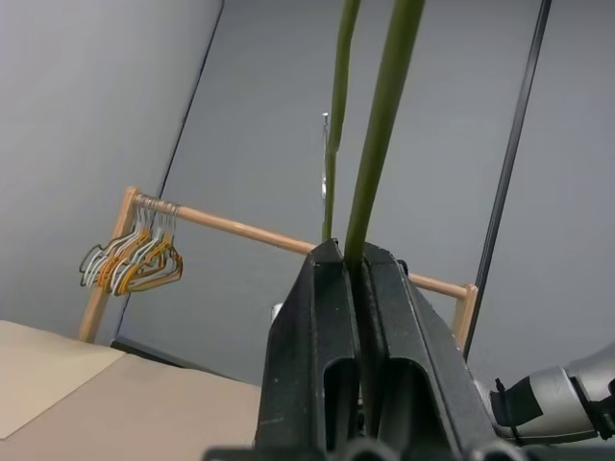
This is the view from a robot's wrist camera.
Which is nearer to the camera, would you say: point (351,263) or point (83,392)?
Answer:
point (351,263)
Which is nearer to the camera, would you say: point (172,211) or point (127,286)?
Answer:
point (127,286)
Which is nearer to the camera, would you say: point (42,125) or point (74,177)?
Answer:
point (42,125)
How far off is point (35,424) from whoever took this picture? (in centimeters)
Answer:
about 45.7 centimetres
